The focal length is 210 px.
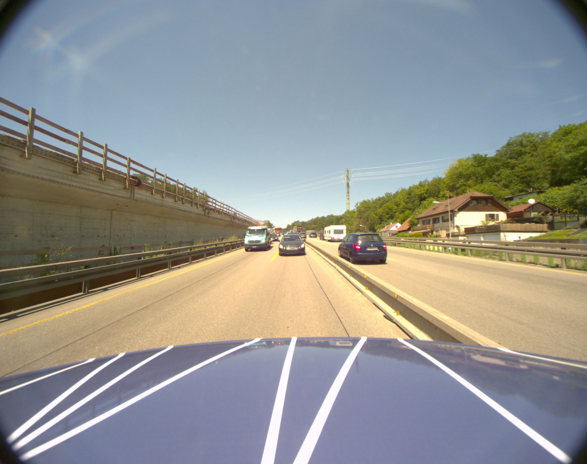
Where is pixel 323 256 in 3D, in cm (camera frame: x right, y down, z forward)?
(176, 135, 1274)

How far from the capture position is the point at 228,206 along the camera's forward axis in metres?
28.8

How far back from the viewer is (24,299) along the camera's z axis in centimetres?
429

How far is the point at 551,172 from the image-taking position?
56317 millimetres

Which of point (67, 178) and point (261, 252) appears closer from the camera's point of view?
point (67, 178)

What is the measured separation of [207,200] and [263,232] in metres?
7.07

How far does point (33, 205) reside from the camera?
7.84 m

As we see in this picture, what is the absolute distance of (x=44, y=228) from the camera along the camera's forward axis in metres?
8.21

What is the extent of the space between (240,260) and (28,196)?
8922 mm

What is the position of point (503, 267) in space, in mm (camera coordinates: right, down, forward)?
(8650, 1370, 8525)

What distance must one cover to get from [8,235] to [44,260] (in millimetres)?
2005

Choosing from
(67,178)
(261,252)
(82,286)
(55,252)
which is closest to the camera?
(82,286)

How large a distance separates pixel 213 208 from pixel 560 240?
36101 mm

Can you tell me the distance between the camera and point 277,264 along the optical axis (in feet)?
36.9

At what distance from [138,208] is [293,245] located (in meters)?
9.73

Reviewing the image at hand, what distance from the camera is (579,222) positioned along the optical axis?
978 inches

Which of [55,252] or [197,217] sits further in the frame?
[197,217]

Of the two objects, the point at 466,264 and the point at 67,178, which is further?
the point at 466,264

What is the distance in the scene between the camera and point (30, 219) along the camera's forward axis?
25.4 feet

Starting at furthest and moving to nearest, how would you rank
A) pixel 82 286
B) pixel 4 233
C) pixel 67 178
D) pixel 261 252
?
pixel 261 252, pixel 67 178, pixel 4 233, pixel 82 286

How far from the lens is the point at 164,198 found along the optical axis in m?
14.2

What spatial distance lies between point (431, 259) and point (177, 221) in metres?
18.9

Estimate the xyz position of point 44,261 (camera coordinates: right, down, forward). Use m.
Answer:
(-8.17, 0.89, 6.74)
